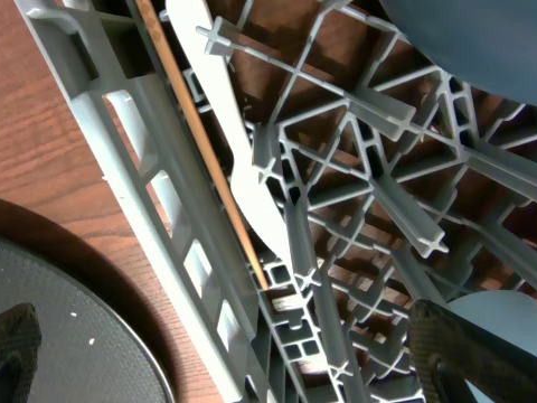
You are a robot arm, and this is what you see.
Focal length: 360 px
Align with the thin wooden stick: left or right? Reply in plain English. Left, I think.
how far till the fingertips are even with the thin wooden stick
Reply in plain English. Roughly 14 cm ahead of the tips.
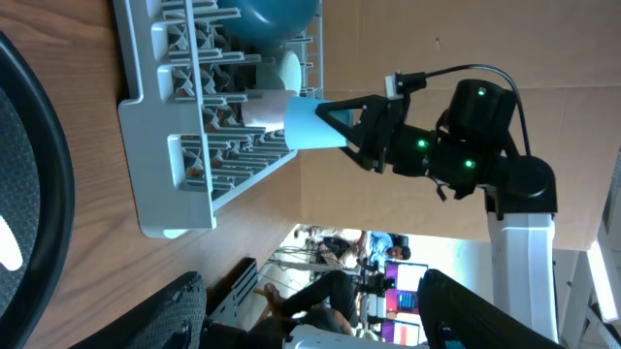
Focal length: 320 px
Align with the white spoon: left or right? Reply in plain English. Left, I think.
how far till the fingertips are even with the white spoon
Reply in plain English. Roughly 12 cm ahead of the tips.
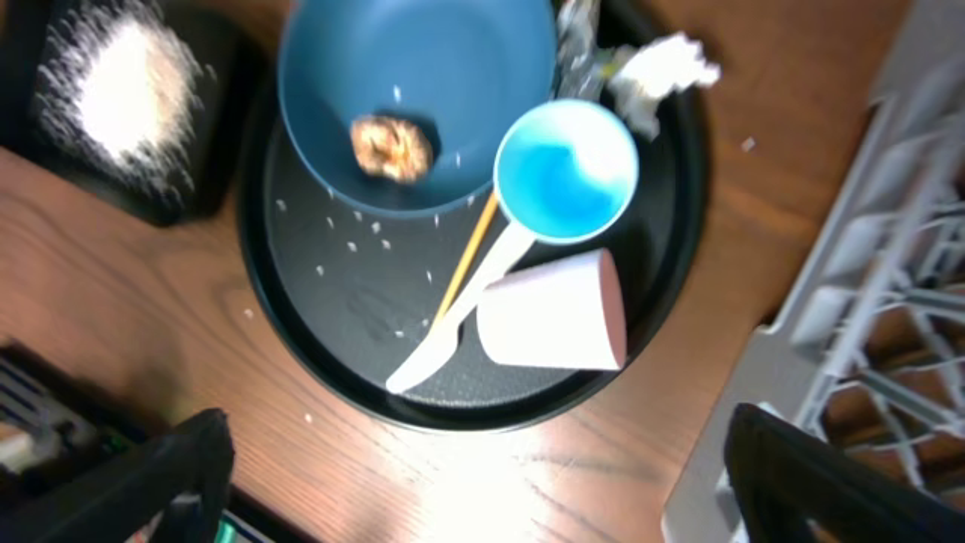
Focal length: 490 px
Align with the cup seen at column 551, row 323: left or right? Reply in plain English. Right, I think.
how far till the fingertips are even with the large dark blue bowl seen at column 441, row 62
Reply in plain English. Roughly 33 cm ahead of the tips.
